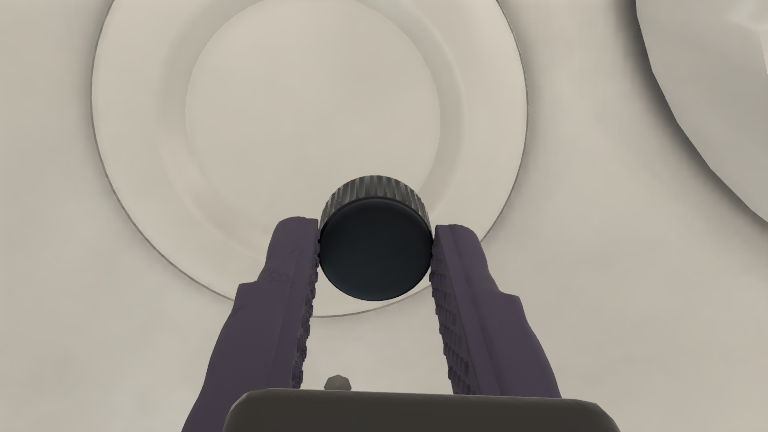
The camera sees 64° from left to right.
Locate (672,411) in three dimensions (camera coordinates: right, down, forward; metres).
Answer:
(0.175, 0.119, 0.371)

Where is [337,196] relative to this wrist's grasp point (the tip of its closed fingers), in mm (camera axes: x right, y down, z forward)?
(-11, -14, 2)

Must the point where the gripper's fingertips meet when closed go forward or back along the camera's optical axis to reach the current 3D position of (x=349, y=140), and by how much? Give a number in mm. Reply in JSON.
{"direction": "forward", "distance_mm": 126}

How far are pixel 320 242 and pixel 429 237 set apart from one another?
0.096ft

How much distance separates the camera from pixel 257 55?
27.8cm

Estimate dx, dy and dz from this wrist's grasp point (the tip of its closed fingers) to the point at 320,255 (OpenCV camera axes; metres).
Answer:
(-0.015, 0.002, -0.003)

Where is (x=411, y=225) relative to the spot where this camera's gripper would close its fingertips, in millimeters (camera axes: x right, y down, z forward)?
(10, -6, -6)

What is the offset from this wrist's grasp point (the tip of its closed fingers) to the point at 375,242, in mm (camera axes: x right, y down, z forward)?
(0, -2, -4)

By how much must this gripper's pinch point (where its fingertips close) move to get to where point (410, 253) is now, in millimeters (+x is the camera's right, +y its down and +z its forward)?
(10, 1, -2)

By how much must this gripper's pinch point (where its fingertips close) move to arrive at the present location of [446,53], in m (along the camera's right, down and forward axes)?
(0.030, -0.081, 0.105)

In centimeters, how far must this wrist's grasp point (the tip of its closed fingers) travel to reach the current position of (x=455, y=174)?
13.5

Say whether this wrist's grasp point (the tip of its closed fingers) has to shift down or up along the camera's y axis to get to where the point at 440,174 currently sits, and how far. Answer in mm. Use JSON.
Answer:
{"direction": "up", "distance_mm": 29}

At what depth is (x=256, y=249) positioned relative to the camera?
1.013 ft

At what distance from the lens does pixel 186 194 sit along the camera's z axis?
0.296 m

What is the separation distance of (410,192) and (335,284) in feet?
0.110

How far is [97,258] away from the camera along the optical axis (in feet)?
1.051

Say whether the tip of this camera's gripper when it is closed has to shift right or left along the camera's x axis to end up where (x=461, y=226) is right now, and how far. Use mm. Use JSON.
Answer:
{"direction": "right", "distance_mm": 23}

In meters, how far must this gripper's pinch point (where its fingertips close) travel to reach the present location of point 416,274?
0.013

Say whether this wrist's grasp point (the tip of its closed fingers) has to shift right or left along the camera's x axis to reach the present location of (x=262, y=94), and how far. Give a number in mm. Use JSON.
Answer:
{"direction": "left", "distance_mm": 54}

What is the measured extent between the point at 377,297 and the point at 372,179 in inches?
1.30
